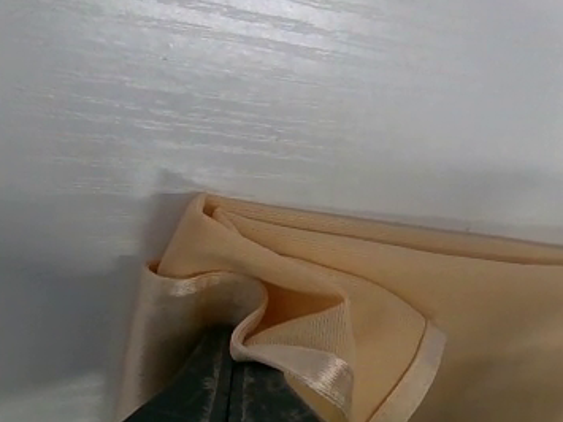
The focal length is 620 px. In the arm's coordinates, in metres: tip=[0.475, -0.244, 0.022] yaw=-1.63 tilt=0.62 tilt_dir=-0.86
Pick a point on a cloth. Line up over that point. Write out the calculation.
Cloth: pixel (422, 338)
Going straight down, the gripper lands at: (228, 328)
Offset right in the image: about 0.058 m
Offset up in the image: about -0.018 m
Image right, in the arm's axes = (cos(yaw), sin(yaw)) = (cos(-1.63), sin(-1.63)) = (-0.059, -0.998)
Image up, in the arm's axes = (-sin(yaw), cos(yaw)) = (0.998, -0.059)
Move = offset right * image right + offset up * image up = 0.058 * (-0.059, -0.998) + (-0.018) * (0.998, -0.059) = (-0.021, -0.057) m
New position = tip + move = (0.475, -0.244) + (-0.021, -0.057) = (0.454, -0.301) m
Length of the move = sqrt((-0.021)^2 + (-0.057)^2) = 0.061 m
Lined up before the move (within 0.02 m)? 0.061 >= 0.02, so no
